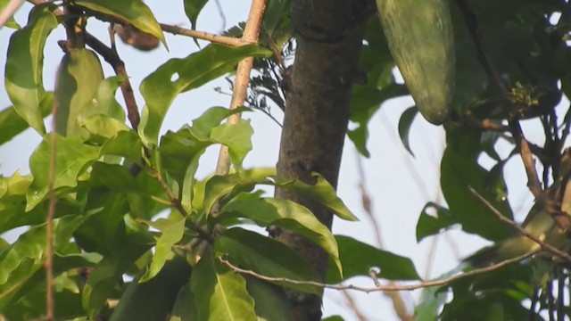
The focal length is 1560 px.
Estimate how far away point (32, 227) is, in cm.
151.9
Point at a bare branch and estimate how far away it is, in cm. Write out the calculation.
Pixel: (384, 287)
Edge pixels: (223, 263), (539, 250)
Apparent size = sqrt((539 - 223)^2 + (263 - 250)^2) = 316 px
True size ≈ 30.5 cm
Depth = focal length * true size / apparent size = 1560 * 30.5 / 316 = 150.6 cm
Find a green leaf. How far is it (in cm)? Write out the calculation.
Pixel: (186, 80)
Edge pixels: (141, 117), (254, 45)
Apparent size = sqrt((254 - 141)^2 + (117 - 45)^2) = 134 px
True size ≈ 12.7 cm
Depth = focal length * true size / apparent size = 1560 * 12.7 / 134 = 147.9 cm
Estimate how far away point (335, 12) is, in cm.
152.9
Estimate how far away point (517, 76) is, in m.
1.731
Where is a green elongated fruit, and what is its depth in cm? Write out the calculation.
Pixel: (75, 86)
Edge pixels: (62, 134), (86, 49)
Apparent size = sqrt((86 - 62)^2 + (134 - 49)^2) = 88 px
True size ≈ 8.6 cm
Depth = focal length * true size / apparent size = 1560 * 8.6 / 88 = 152.5 cm
